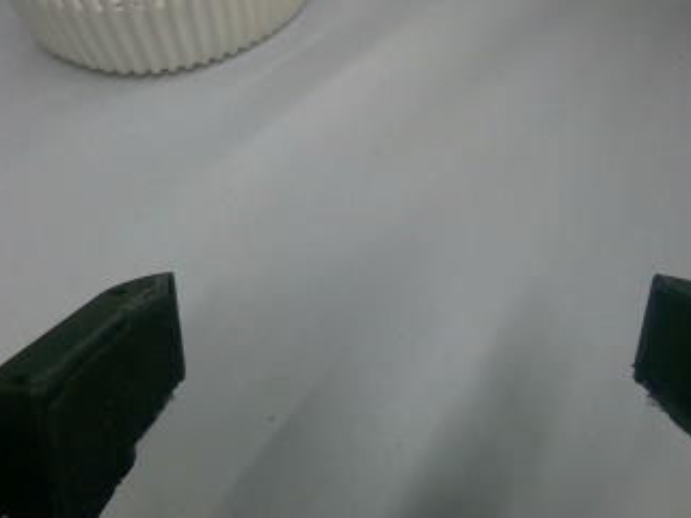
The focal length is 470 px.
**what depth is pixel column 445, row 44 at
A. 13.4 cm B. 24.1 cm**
B

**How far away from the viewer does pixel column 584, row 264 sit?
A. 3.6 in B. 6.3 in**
B

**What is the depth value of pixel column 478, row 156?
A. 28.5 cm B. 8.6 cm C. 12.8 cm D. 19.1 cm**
D

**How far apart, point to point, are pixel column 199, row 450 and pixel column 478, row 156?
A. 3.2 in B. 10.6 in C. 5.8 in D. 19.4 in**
C

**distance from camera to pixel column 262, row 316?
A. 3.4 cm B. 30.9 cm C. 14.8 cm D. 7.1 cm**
C

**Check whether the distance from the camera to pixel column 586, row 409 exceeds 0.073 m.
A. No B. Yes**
B

